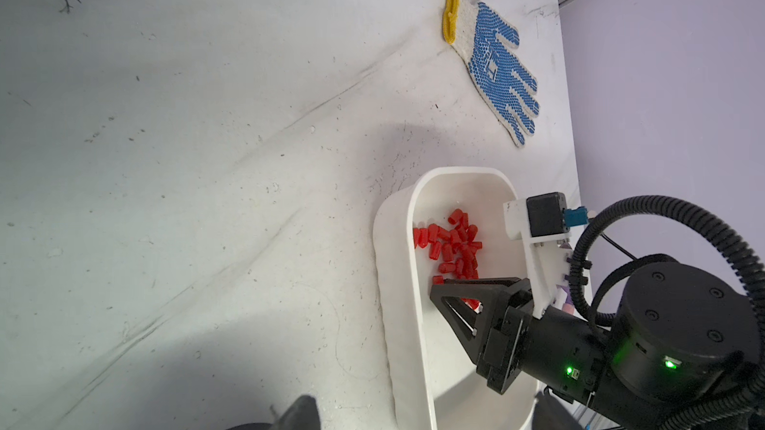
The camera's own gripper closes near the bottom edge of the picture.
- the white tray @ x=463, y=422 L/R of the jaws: right
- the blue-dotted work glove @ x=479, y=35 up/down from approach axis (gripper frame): 108 mm up
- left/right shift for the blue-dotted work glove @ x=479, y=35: 62 mm right
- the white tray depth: 328 mm
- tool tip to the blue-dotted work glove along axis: 418 mm
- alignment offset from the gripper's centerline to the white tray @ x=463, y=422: 32 mm right, then 222 mm down
